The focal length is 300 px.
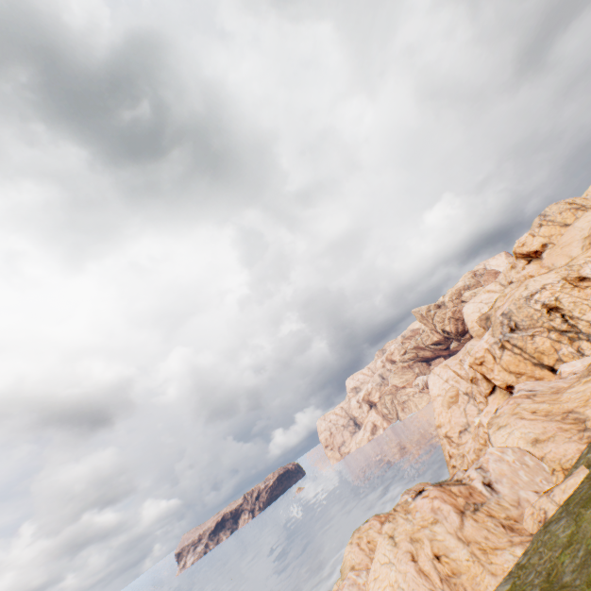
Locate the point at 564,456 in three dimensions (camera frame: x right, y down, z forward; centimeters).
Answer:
(2204, 1322, 2448)

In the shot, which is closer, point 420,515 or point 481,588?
point 481,588

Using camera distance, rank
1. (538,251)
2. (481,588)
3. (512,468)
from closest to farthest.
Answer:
1. (481,588)
2. (512,468)
3. (538,251)

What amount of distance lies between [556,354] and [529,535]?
35993mm

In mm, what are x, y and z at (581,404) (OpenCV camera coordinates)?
(26465, 10132, 27670)

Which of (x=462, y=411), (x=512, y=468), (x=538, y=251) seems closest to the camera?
(x=512, y=468)

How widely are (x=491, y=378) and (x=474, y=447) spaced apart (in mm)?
13778

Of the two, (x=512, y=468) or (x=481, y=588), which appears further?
(x=512, y=468)

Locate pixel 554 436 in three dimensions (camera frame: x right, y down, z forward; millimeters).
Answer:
(22717, 12391, 26166)

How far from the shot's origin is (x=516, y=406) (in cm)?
3154

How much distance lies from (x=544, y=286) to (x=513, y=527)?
4141 centimetres

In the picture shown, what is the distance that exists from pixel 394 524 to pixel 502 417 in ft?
57.0

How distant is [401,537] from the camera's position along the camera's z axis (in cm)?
2135

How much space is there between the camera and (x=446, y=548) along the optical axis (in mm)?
19700

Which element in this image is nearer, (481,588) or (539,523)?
(481,588)

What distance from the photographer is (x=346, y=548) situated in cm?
4375

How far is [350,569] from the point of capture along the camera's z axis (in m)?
39.7

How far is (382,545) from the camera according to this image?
22104mm

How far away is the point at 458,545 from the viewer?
19.7 m

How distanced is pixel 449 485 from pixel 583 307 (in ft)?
127

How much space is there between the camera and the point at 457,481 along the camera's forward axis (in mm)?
25551

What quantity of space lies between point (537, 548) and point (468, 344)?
2324 inches

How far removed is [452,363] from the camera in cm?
7357
